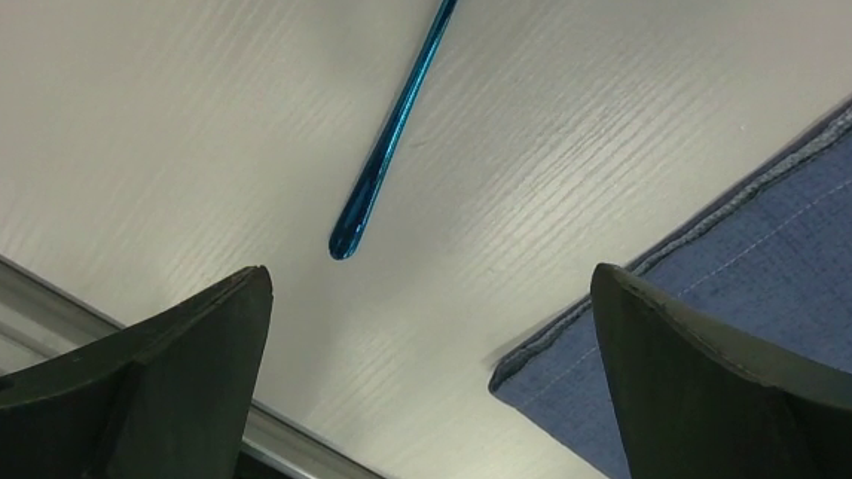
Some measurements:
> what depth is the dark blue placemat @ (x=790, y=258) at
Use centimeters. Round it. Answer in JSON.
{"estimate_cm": 23}
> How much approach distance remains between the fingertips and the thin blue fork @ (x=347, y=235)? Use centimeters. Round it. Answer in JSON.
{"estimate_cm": 6}
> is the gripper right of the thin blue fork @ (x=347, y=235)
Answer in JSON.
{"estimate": true}
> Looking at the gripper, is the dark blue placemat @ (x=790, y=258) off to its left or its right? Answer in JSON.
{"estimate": "right"}
